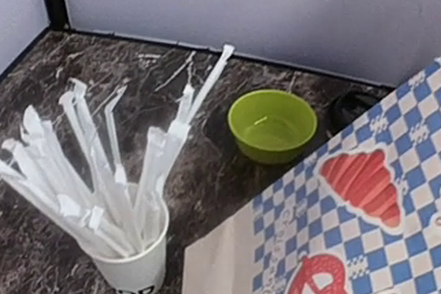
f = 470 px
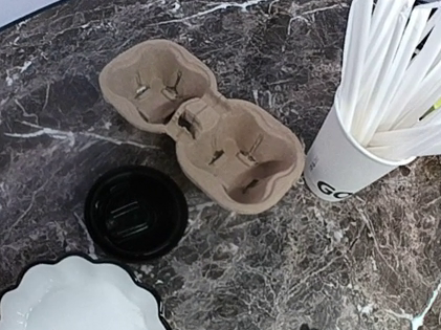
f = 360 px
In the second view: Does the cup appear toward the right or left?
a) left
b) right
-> b) right
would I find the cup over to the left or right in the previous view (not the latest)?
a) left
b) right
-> a) left
